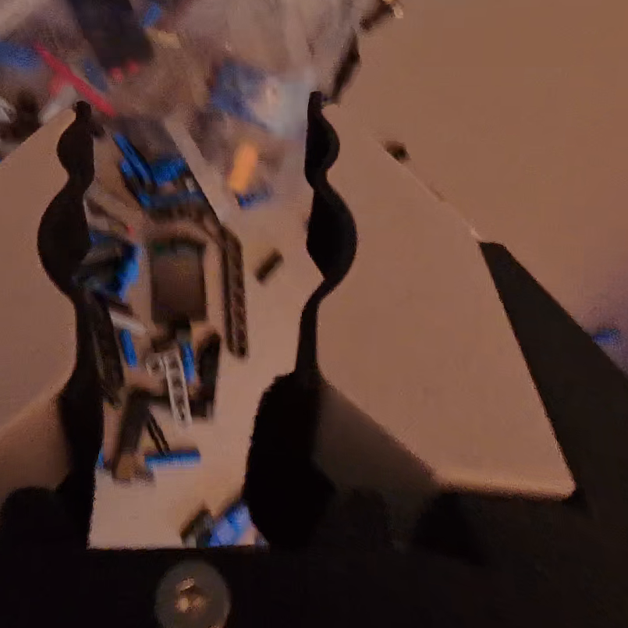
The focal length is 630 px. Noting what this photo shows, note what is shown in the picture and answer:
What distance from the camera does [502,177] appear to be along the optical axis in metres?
0.335

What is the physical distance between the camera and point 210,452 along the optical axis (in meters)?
0.298

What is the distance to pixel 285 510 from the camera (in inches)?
12.15

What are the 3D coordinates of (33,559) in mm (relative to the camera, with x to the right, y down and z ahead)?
(-23, 20, 54)

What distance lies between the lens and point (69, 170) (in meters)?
0.102

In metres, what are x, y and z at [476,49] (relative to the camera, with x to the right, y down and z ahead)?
(0.083, -0.137, 0.322)

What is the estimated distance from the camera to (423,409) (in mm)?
76

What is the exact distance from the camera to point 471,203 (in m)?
0.330

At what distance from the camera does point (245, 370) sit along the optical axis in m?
0.300

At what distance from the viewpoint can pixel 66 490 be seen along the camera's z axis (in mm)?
274

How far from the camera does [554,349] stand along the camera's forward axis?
8.5 cm
